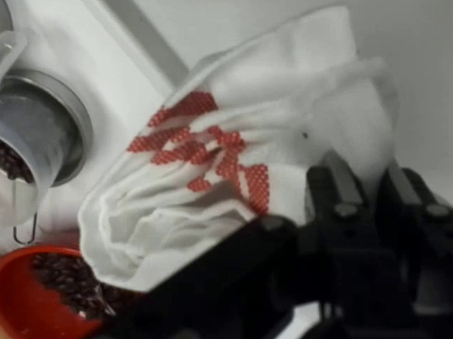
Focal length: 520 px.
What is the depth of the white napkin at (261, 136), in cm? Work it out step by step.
Physical size ≈ 11.1 cm
Endpoints: (78, 215), (390, 82)
Size in pixels = √((390 − 78)² + (215 − 82)²) = 339 px
Depth = focal length × physical size / size in pixels = 520 × 11.1 / 339 = 17.0 cm
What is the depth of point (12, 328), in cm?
46.0
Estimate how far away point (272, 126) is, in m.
0.160
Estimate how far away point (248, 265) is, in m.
0.107
